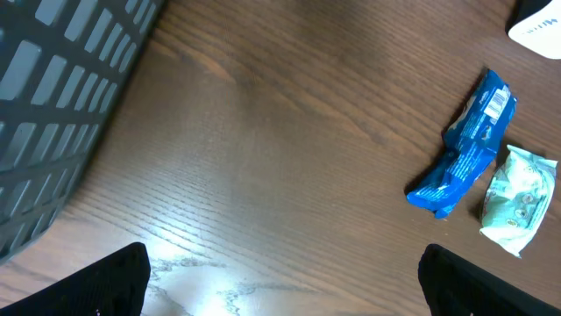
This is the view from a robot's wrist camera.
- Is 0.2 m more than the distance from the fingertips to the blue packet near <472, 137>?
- No
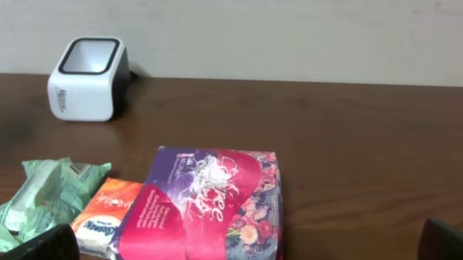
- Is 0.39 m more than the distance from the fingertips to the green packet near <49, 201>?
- Yes
